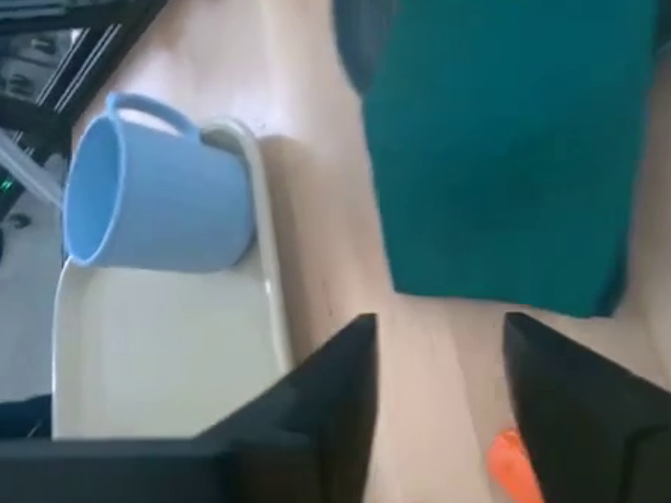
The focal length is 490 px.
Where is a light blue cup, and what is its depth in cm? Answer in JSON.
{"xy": [159, 208], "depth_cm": 26.2}
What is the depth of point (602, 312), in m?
0.15
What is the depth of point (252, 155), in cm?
30.0
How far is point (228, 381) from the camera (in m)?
0.33
